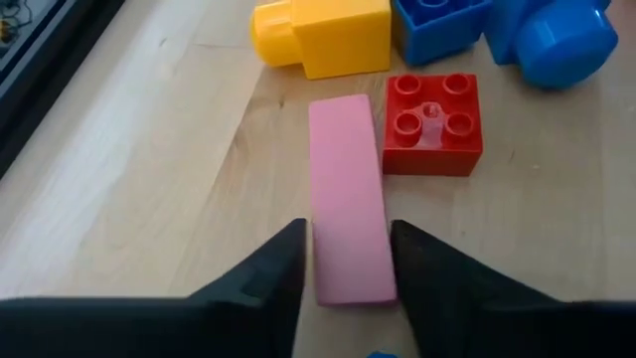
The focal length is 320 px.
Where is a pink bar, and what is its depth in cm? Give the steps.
Pixel: (352, 247)
Opposite edges: (312, 205), (381, 198)
Size in pixels = sqrt((381 - 312)^2 + (205 - 198)^2) = 69 px
Actual size ≈ 2.3 cm
Depth = focal length * actual size / size in pixels = 320 * 2.3 / 69 = 10.7 cm
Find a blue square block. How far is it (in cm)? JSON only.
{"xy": [438, 25], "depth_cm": 12.2}
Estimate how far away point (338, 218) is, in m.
0.104
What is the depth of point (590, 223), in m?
0.105
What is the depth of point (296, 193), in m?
0.127
